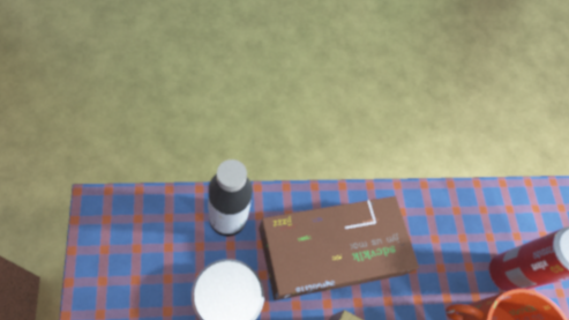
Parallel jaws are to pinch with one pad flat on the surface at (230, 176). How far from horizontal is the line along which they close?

About 90°

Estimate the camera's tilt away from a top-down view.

About 26°

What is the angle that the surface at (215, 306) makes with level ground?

About 0°

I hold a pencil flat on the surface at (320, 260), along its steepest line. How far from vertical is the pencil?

About 90°

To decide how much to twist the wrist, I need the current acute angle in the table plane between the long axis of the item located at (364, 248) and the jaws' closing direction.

About 12°

